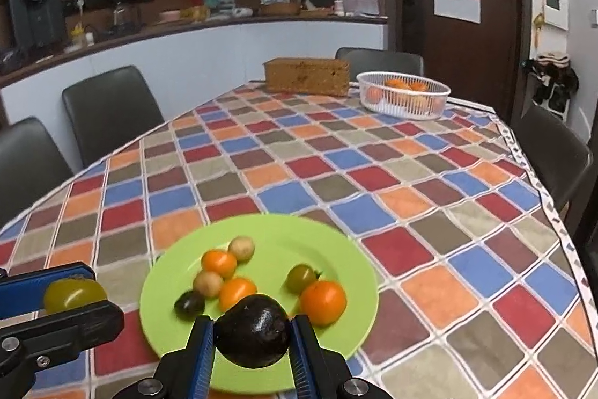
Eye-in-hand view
How wide does the dark avocado at <253, 333> measure? Roughly is fine. Reply in plain English.
Answer:
About 1 inch across.
I need to know which is nearer the camera, the small green tomato at <302, 276> or the wicker box at <307, 76>. Reply in plain English.
Answer:
It's the small green tomato.
Let me know the depth of the green plate at <301, 236>. Roughly is fine. Reply in plain English.
Answer:
About 14 inches.
Report the depth value at the dark avocado at <253, 333>. Roughly is fine. Reply in plain English.
Answer:
5 inches, roughly.
Please give distance of the small green tomato at <302, 276> from the green plate at <301, 236>. Roughly is fine. Reply in plain English.
Answer:
The distance is about 3 inches.
